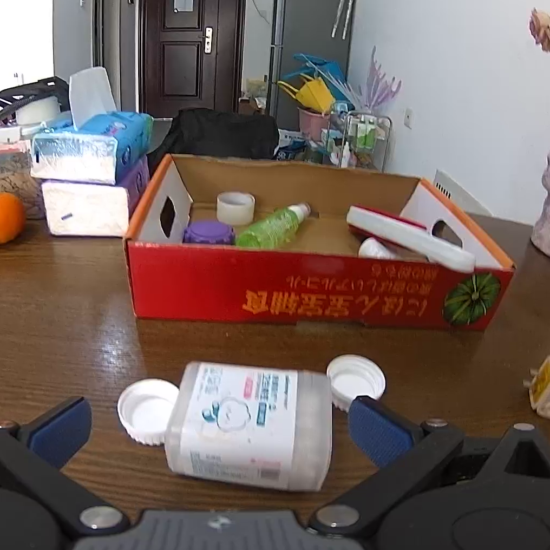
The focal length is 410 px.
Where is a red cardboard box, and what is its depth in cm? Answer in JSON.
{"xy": [310, 294], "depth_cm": 30.3}
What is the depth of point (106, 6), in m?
3.00
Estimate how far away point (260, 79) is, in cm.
404.5
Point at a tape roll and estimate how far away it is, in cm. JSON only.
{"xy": [235, 208], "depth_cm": 45.3}
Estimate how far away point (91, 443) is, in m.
0.23
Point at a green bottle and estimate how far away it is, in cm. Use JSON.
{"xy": [275, 226], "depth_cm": 40.2}
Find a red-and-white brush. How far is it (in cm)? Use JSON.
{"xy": [407, 237], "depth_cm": 32.5}
